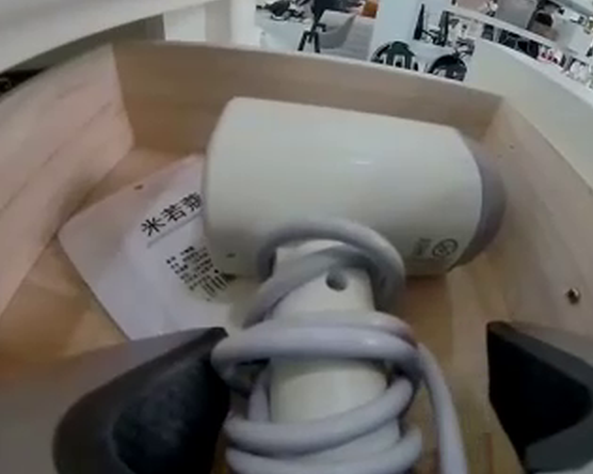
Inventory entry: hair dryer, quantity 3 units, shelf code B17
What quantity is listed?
The listed quantity is 3 units.
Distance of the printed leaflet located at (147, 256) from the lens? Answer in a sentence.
The printed leaflet located at (147, 256) sits 12.9 centimeters from the camera.
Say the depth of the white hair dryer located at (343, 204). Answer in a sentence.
From the viewpoint of this photo, the white hair dryer located at (343, 204) is 9.4 centimeters away.
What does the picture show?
A white hair dryer with its cord wrapped around the handle lies in an open wooden drawer, between two dark gripper fingers.
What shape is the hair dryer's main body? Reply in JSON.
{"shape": "cylindrical"}
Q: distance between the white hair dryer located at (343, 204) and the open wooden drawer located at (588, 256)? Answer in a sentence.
From the white hair dryer located at (343, 204) to the open wooden drawer located at (588, 256) it is 10.4 centimeters.
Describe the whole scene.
A pale wooden drawer holds a white hair dryer and a white item printed with black Chinese characters. Dark gripper fingers reach in from both lower corners. Behind the drawer is a bright room with chairs and other blurry furniture.
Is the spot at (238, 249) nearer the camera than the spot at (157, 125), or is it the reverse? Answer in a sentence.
Between the spot at (238, 249) and the spot at (157, 125), the lens is nearest to the spot at (238, 249).
